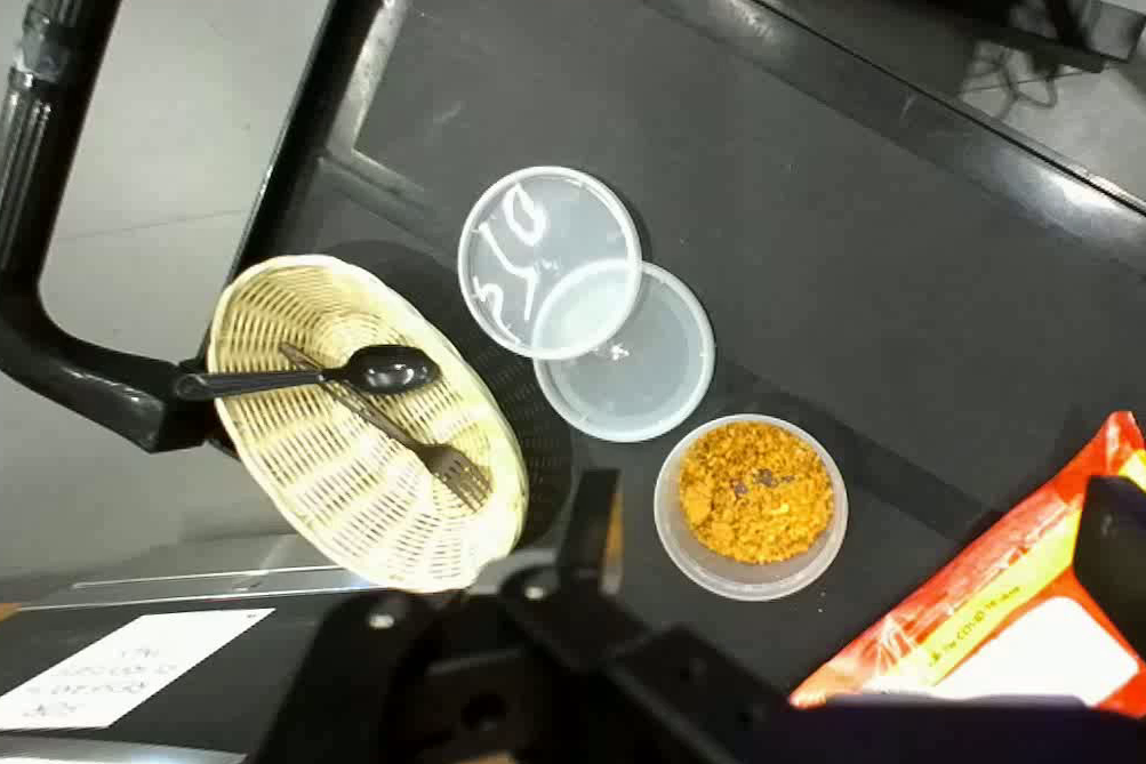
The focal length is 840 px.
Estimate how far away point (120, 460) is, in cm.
153.9
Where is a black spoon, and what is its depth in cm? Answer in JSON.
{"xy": [385, 369], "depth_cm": 54.9}
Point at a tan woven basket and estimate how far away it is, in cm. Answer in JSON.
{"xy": [350, 487], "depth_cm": 57.1}
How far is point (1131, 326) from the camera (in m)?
0.486
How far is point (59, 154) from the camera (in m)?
0.461
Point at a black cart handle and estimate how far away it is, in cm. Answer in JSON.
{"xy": [111, 384], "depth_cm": 51.9}
